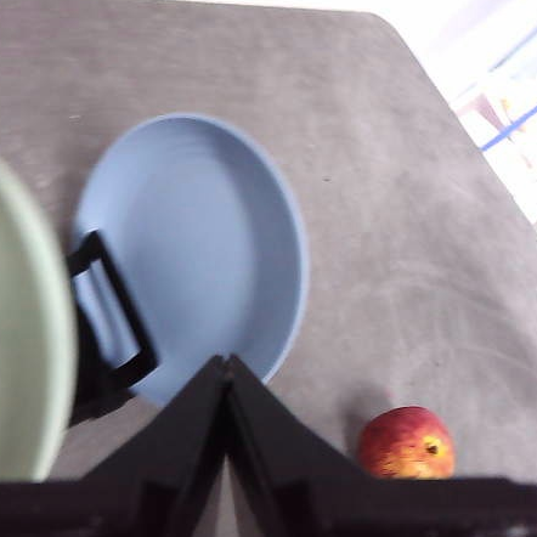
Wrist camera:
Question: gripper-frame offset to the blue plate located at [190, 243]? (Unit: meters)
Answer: In the end effector's frame, the offset from the fingertips to the blue plate located at [190, 243] is 0.025 meters to the left, 0.055 meters down and 0.262 meters forward.

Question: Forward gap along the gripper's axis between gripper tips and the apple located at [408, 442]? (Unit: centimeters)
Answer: Estimated 25.0 centimeters.

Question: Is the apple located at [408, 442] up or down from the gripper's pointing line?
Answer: For pointing at the apple located at [408, 442], the required vertical shift in gripper coordinates is down.

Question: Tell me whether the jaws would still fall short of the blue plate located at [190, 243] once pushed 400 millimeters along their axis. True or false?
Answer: false

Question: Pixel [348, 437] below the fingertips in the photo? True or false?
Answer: True.

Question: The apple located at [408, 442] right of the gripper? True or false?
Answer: true

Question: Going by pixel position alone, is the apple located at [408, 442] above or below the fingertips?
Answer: The apple located at [408, 442] appears below the fingertips in the picture.

